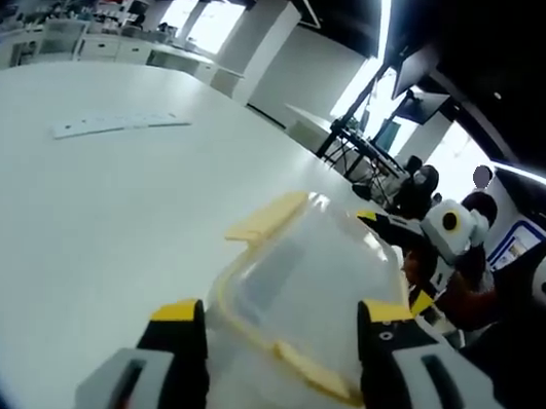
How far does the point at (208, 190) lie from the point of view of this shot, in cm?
Approximately 28.3 cm.

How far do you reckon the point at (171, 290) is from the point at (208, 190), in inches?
About 6.2 in, straight-line.

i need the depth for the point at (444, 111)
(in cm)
The point at (444, 111) sits about 359.4 cm away.

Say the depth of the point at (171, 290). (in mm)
I'd estimate 152 mm.

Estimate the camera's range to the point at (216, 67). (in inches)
Roughly 100.4 in.

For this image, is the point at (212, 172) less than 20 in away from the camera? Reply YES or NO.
YES.

